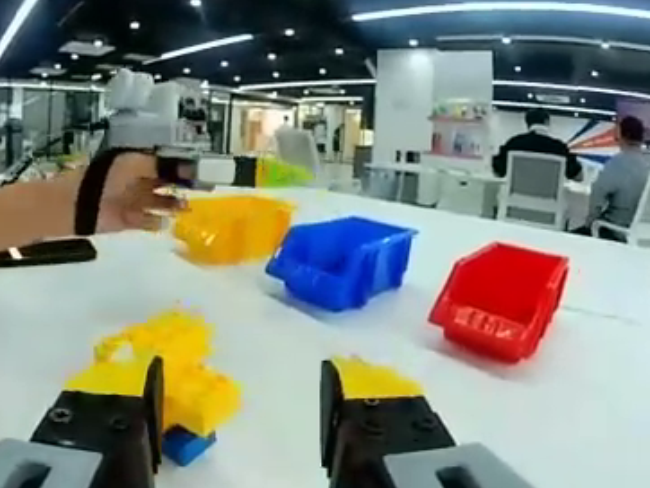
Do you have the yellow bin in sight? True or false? True.
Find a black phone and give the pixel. x=40, y=255
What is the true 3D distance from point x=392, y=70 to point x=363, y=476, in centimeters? 547
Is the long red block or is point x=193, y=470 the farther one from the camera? Can't see any long red block.
